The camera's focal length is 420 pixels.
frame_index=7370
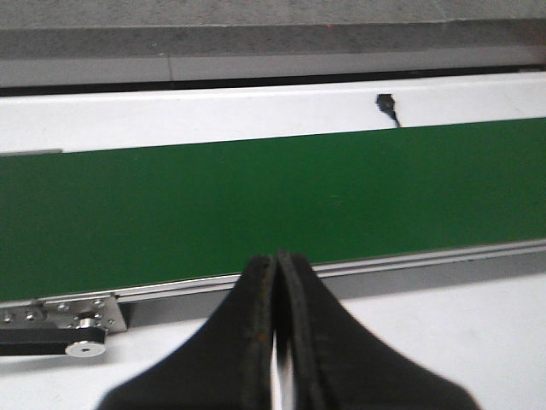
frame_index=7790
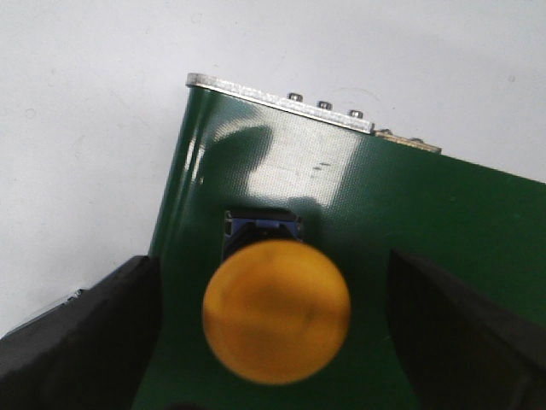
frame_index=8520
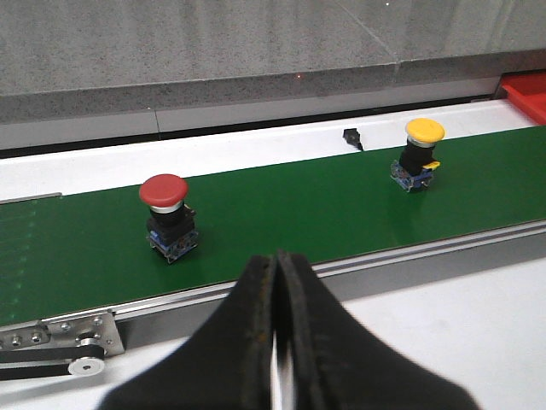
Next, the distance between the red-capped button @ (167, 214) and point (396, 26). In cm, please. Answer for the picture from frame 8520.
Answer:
59.3
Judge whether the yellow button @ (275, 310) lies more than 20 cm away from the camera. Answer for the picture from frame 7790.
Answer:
nope
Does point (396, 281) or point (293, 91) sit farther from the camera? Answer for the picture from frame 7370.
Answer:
point (293, 91)
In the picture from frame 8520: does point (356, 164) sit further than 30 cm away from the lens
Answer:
yep
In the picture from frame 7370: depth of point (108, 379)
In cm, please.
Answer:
33.7
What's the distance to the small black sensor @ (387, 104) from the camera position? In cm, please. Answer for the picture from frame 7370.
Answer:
58.4
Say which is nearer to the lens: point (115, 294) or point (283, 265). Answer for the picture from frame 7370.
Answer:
point (283, 265)
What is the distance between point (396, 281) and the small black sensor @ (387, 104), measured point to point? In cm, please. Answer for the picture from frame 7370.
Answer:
27.0
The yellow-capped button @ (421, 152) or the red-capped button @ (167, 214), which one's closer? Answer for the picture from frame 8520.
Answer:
red-capped button
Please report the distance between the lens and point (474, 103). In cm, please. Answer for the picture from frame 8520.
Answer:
74.2
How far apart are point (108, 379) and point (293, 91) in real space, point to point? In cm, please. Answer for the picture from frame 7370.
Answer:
42.3
